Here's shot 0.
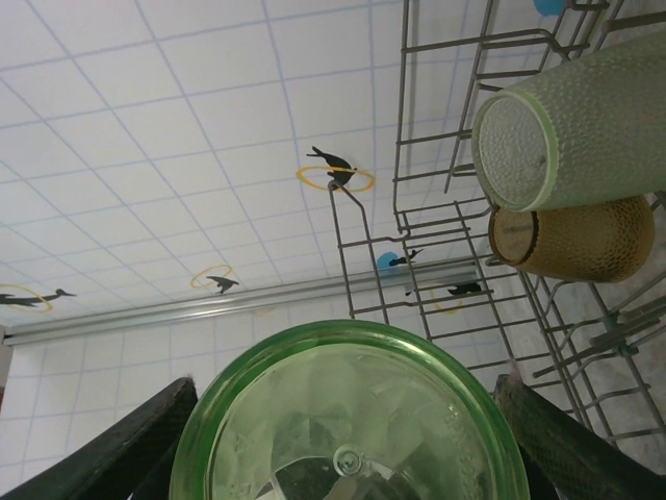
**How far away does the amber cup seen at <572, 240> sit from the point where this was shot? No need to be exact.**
10 inches

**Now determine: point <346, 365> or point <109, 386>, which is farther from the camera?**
point <109, 386>

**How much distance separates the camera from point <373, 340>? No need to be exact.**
4 inches

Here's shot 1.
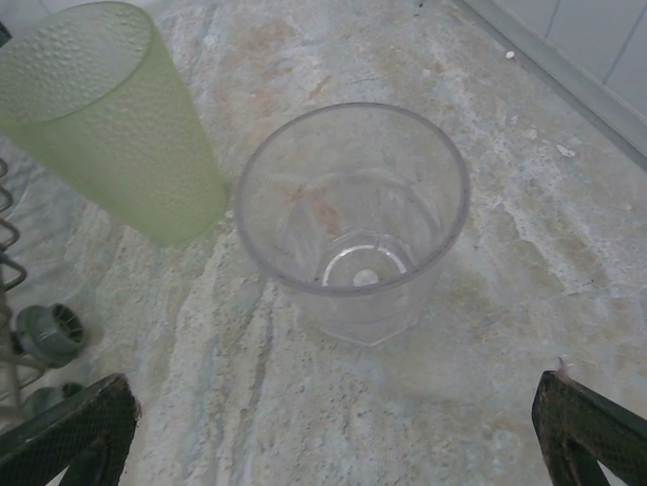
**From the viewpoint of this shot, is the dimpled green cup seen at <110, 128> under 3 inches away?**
no

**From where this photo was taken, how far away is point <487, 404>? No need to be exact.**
7 inches

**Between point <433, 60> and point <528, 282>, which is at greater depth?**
point <433, 60>

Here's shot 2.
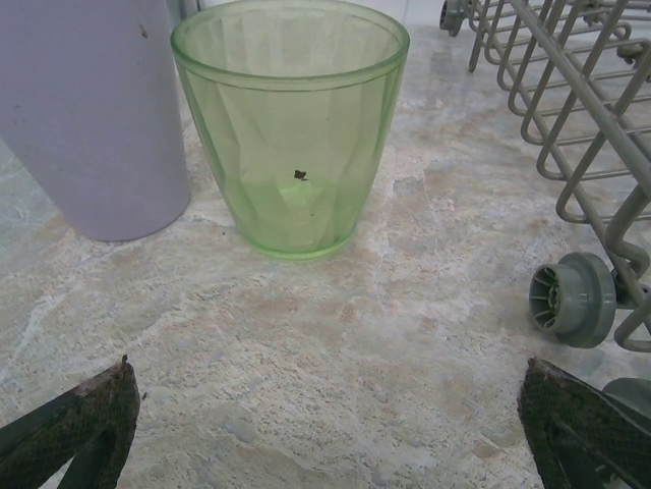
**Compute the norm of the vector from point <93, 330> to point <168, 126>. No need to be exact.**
4 inches

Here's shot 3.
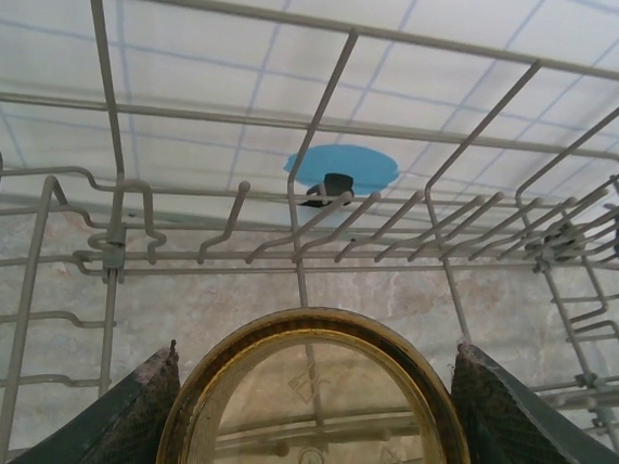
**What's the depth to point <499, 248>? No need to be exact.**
14 inches

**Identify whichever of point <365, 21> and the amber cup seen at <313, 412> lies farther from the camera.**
point <365, 21>

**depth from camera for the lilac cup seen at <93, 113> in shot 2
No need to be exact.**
6 inches

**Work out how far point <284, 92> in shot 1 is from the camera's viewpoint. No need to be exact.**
12 inches

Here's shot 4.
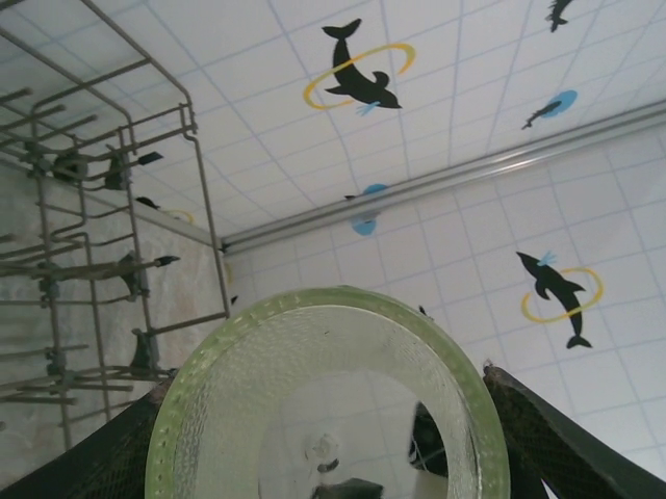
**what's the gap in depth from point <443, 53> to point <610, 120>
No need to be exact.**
10 inches

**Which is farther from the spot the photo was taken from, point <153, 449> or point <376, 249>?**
point <376, 249>

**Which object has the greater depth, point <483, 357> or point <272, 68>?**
point <483, 357>

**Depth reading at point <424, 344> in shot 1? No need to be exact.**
8 inches

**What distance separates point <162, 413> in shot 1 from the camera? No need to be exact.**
8 inches

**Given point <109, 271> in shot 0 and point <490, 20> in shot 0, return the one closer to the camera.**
point <490, 20> in shot 0

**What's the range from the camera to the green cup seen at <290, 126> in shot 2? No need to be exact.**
5 inches

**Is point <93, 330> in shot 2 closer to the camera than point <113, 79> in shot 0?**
yes

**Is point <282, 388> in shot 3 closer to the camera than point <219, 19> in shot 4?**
yes

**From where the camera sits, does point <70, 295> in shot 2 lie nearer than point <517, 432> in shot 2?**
no

